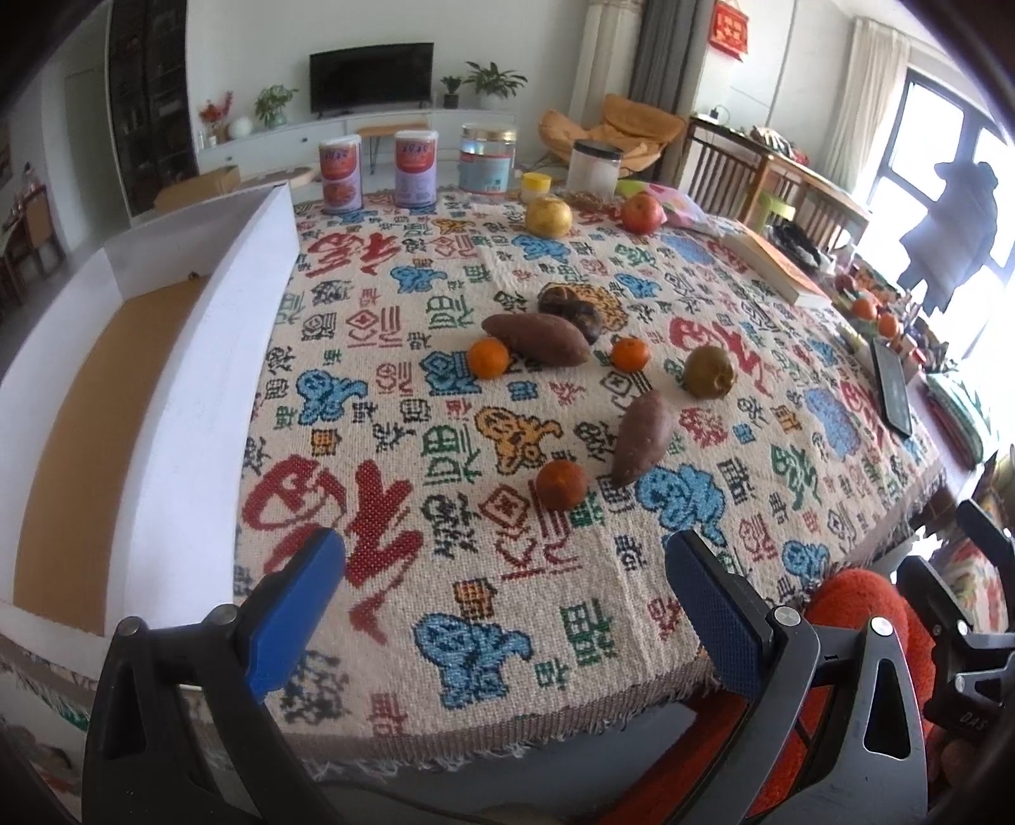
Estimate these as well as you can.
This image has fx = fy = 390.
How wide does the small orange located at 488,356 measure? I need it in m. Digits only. 0.033
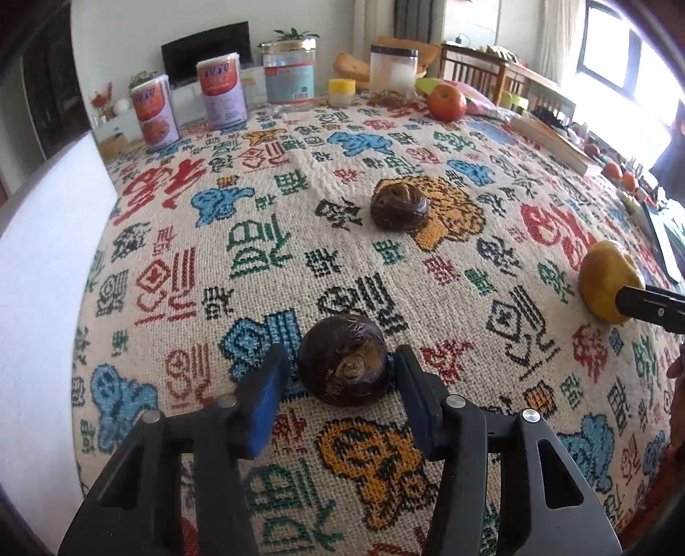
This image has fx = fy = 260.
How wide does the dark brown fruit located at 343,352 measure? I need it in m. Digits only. 0.037
